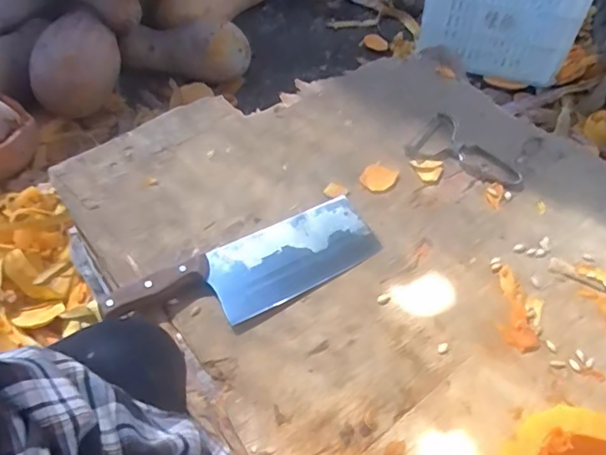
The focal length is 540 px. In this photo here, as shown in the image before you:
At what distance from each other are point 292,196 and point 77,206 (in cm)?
26.9

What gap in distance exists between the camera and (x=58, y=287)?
0.904 meters

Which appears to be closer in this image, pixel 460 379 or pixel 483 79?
pixel 460 379

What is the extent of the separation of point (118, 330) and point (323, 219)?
0.292m

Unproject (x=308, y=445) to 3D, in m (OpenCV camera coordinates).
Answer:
(0.005, 0.201, 0.496)

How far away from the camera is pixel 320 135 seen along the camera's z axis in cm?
74.0

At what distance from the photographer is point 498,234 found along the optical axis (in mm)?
654

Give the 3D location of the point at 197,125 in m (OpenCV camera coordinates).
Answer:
(-0.144, -0.139, 0.731)

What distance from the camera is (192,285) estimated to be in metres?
0.584

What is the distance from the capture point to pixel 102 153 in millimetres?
712

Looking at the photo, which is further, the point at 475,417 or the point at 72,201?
the point at 72,201

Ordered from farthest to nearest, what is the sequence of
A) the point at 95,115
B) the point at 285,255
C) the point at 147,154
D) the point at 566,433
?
1. the point at 95,115
2. the point at 147,154
3. the point at 285,255
4. the point at 566,433

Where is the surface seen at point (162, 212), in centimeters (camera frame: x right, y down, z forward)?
(-17.0, -1.9, 64.4)

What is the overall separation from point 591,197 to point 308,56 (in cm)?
92.4

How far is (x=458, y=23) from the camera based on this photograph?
4.358 ft

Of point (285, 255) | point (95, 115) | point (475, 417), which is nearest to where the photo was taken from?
point (475, 417)

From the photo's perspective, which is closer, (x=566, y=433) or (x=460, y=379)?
(x=566, y=433)

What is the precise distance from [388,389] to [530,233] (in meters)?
0.276

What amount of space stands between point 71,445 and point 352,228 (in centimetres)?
44.8

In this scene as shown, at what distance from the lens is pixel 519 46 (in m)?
1.314

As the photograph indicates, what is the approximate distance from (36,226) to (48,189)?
4.71 inches

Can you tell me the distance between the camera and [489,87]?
1355 mm

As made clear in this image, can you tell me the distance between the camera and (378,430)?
505 mm
